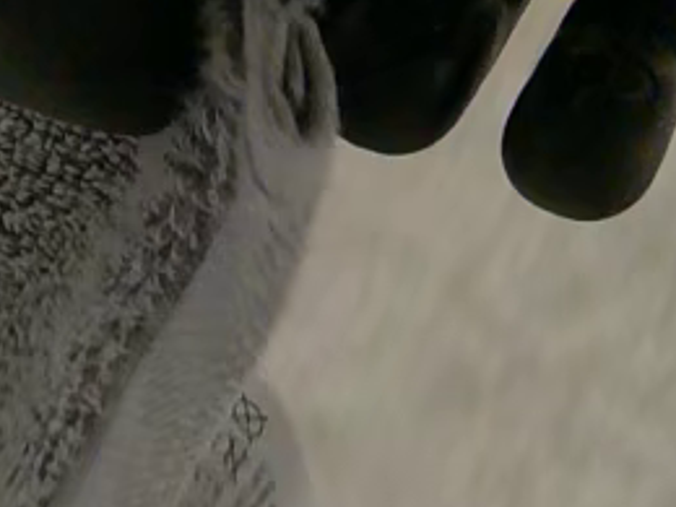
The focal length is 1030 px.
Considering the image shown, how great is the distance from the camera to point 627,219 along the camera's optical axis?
0.665m

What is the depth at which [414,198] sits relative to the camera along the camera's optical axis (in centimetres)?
67.2

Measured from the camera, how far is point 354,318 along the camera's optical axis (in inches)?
26.66

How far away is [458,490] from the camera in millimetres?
676

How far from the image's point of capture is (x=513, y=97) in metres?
0.664

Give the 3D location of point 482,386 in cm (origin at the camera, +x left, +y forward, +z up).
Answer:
(-9.2, 67.3, -8.5)

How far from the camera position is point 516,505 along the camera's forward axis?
67.4 centimetres

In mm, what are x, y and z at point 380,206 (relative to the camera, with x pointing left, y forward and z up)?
(-27, 674, 31)

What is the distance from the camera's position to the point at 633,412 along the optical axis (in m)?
0.668

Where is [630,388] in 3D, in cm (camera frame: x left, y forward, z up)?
(-18.4, 66.7, -8.5)

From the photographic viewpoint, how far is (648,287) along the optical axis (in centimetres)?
66.5

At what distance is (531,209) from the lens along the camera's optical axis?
0.668 meters
